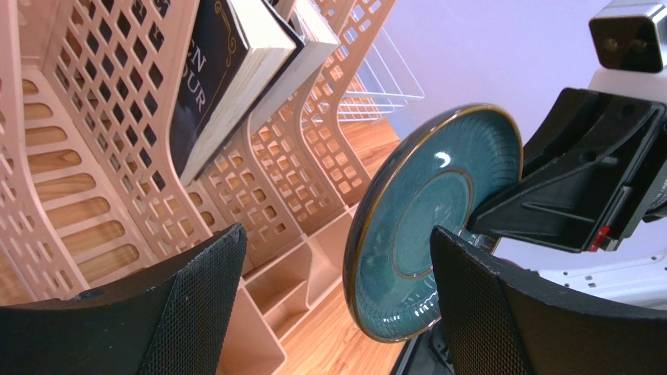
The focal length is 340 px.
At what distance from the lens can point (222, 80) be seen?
0.641 ft

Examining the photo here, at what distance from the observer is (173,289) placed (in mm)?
86

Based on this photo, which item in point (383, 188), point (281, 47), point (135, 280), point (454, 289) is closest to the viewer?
point (135, 280)

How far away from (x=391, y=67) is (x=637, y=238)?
0.615m

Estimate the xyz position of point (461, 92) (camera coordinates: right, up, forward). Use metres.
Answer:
(0.269, 0.214, 0.735)

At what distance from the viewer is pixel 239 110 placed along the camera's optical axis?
0.780 feet

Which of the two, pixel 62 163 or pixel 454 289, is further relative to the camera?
pixel 62 163

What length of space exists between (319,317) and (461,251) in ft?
1.018

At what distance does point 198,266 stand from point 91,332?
4.3 cm

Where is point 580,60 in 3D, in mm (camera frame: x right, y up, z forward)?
(453, 243, 625)

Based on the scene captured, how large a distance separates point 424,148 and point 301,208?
0.869ft

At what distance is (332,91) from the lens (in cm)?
43.1

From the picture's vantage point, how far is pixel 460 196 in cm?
20.1

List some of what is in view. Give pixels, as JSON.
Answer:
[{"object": "plate", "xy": [438, 219]}]

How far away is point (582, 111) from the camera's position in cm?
22.4

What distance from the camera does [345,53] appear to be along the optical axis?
1.327 ft

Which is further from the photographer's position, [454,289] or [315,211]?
[315,211]

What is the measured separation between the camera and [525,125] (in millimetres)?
693
